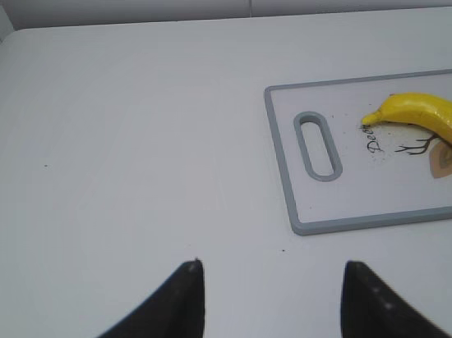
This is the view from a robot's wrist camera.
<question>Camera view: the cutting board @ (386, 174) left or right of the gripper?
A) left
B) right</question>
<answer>B</answer>
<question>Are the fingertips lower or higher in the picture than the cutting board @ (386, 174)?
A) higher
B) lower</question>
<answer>B</answer>
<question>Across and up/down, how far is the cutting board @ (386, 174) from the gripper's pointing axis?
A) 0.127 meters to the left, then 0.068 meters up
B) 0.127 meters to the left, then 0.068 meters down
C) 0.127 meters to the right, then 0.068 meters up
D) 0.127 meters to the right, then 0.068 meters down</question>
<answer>D</answer>
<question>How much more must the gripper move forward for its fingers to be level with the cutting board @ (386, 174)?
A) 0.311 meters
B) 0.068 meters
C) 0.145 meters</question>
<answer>A</answer>
